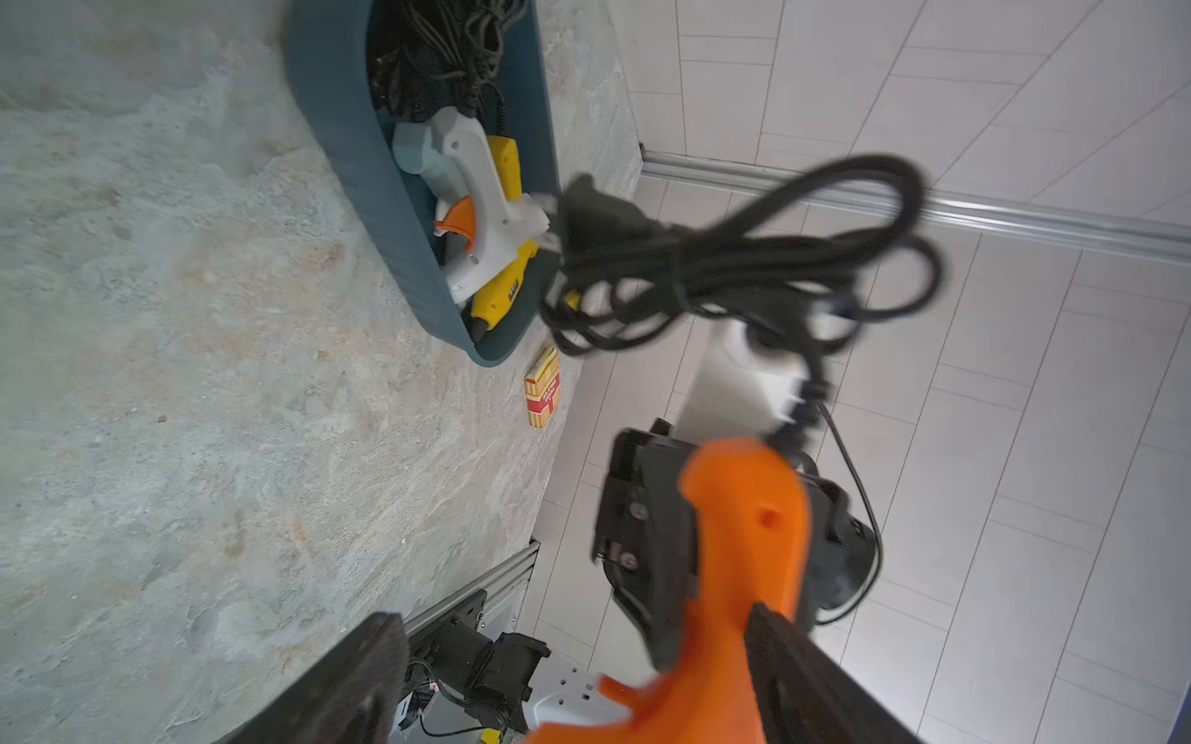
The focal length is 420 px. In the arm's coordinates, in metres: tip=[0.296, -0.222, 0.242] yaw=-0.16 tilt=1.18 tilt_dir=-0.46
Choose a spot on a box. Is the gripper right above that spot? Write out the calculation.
Box: at (361, 168)
Where the gripper would land: (42, 370)
Offset right in the image ≈ 0.139 m
Offset up in the image ≈ 0.036 m
Image right, in the arm's axes = (cos(yaw), sin(yaw)) = (cos(-0.16), sin(-0.16)) = (0.987, -0.159)
Image up, in the arm's axes = (-sin(yaw), cos(yaw)) = (0.159, 0.987)
Move = offset right · image right + offset up · image up = 0.139 · (0.987, -0.159) + 0.036 · (0.159, 0.987) = (0.143, 0.013) m
Goal = tip + move = (0.296, -0.222) + (0.143, 0.013) = (0.439, -0.209) m
Distance to move = √(0.143² + 0.013²) = 0.144 m
Lined up (within 0.02 m)? 0.144 ≥ 0.02, so no
